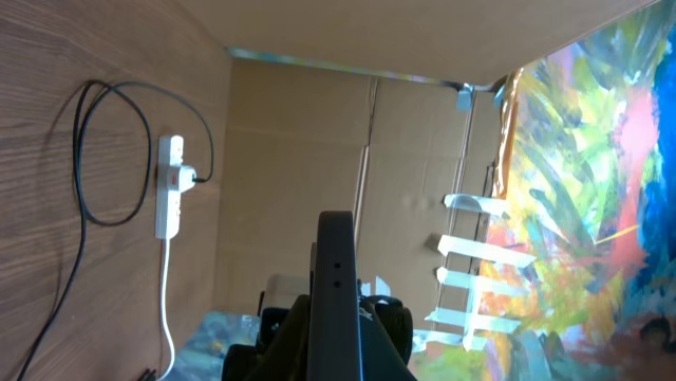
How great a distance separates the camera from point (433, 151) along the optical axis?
1065 mm

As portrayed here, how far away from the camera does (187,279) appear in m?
0.879

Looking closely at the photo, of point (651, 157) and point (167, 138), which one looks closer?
point (167, 138)

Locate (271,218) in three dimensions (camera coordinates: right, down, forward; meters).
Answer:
(-0.212, 0.086, 1.087)

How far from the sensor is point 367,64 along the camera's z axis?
939mm

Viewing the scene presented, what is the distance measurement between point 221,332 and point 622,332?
1369mm

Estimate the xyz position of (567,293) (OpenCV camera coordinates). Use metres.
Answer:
(0.769, 0.344, 1.143)

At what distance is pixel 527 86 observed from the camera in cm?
104.5

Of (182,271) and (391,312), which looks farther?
(182,271)

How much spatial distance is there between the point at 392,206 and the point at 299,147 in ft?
1.128

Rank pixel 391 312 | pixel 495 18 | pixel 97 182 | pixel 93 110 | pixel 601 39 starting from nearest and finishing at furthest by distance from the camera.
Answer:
pixel 391 312 < pixel 93 110 < pixel 97 182 < pixel 495 18 < pixel 601 39

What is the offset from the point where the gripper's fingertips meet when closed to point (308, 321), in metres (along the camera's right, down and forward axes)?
(-0.006, -0.005, -0.019)

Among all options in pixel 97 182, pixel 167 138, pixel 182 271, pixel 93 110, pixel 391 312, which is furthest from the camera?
pixel 182 271

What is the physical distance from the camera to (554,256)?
3.677ft

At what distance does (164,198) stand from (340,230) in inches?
26.03

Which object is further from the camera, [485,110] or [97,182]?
[485,110]

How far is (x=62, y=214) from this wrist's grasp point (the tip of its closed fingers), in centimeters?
48.6

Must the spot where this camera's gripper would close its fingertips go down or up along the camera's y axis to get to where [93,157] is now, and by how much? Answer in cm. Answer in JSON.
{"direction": "up", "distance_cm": 8.1}

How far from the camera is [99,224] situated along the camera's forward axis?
0.504m

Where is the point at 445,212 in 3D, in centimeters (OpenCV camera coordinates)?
(33.8, 6.7, 109.0)

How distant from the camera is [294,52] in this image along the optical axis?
2.936ft

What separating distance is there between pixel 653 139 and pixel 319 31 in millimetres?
1119

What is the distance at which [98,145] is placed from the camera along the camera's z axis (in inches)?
19.08

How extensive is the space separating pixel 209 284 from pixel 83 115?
74.6 centimetres

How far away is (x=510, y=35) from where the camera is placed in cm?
64.3

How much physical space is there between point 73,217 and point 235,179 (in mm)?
624

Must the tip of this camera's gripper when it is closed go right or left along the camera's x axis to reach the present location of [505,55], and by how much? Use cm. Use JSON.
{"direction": "right", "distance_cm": 36.9}
